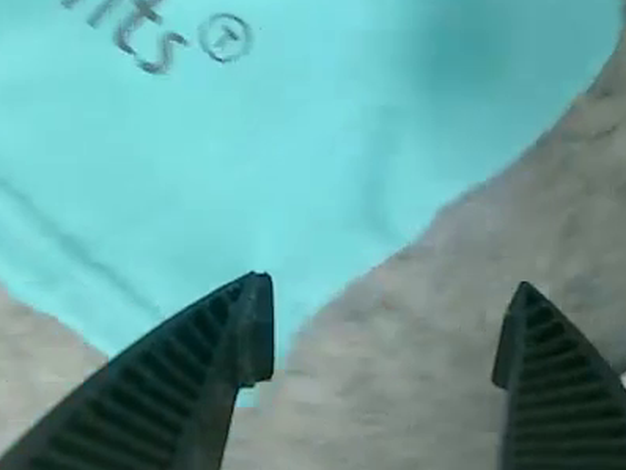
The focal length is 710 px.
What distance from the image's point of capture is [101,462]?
8.8 centimetres

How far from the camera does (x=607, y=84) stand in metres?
0.183

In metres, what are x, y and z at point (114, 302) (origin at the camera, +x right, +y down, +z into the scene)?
(-0.059, 0.020, 0.213)

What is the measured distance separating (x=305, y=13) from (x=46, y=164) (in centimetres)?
8.2

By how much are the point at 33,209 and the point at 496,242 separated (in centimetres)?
13.1

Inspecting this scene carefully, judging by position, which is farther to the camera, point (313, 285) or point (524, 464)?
point (313, 285)

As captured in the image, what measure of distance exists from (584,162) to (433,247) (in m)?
0.047

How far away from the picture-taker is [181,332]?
0.115 metres

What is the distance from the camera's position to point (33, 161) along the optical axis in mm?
195

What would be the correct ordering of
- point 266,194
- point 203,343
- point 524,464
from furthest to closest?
point 266,194 → point 203,343 → point 524,464

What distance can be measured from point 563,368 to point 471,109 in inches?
3.85

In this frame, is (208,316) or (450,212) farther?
(450,212)

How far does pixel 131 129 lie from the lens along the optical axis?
0.627 ft

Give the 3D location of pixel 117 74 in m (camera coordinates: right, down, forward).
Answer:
(-0.051, -0.042, 0.185)

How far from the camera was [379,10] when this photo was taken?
178mm

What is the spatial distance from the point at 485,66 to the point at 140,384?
125 millimetres

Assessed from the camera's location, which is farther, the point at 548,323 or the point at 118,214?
the point at 118,214

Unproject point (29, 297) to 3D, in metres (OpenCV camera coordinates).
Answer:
(-0.083, 0.018, 0.213)

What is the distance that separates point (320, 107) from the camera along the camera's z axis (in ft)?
0.617

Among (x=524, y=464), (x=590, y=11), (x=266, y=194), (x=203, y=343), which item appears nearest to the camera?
(x=524, y=464)

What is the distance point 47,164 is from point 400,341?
0.373 feet

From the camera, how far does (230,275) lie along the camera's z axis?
20.9 cm

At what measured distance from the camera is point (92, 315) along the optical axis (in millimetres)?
215
